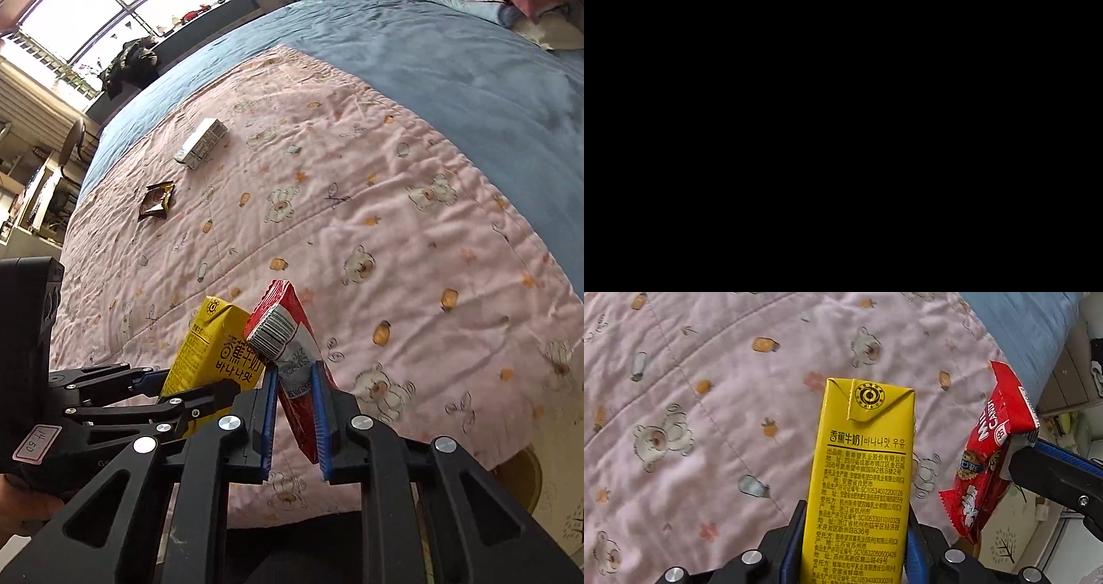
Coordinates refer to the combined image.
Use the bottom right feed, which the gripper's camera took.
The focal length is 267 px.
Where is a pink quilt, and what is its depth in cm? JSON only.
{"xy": [679, 369], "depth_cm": 18.8}
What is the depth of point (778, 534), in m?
0.093
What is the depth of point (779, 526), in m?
0.203
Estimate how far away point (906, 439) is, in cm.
10.1
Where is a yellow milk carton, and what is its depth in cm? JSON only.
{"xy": [858, 497], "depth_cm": 9.4}
